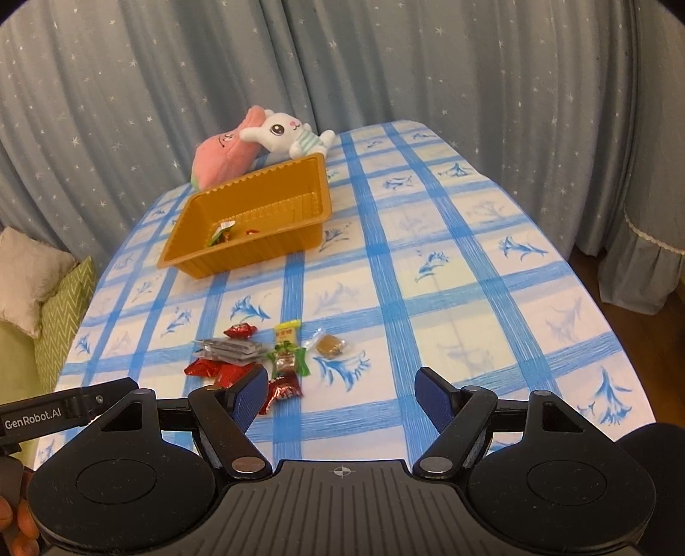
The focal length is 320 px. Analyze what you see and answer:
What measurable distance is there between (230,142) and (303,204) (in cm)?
27.1

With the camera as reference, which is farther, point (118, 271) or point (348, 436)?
point (118, 271)

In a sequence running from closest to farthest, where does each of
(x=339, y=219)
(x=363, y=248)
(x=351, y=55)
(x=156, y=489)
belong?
(x=156, y=489)
(x=363, y=248)
(x=339, y=219)
(x=351, y=55)

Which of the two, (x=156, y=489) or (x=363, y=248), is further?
(x=363, y=248)

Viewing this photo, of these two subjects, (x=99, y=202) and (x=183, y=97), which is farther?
(x=99, y=202)

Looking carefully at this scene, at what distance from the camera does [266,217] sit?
21.17 inches

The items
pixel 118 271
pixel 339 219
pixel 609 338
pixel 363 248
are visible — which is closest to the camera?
pixel 609 338

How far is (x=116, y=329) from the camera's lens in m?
0.438

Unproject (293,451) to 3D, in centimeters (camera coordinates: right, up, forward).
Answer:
(-4.2, -13.6, 25.4)

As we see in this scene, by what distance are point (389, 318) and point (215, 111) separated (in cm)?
83.8

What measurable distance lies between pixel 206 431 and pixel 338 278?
336mm

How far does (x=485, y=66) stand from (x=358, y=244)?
78.1 cm

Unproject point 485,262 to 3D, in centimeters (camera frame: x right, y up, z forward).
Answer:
(17.0, 4.0, 35.3)

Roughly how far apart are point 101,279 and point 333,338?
58.8 centimetres

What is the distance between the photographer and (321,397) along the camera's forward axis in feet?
0.944

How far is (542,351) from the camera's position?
0.257 metres

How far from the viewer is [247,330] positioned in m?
0.347

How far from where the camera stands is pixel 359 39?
661 millimetres

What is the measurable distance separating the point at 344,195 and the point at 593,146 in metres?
0.961

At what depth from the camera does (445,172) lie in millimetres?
515

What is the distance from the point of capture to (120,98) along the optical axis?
0.638m

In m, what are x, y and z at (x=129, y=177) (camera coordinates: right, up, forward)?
(-0.704, 0.393, 0.839)

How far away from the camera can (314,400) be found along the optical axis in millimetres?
287
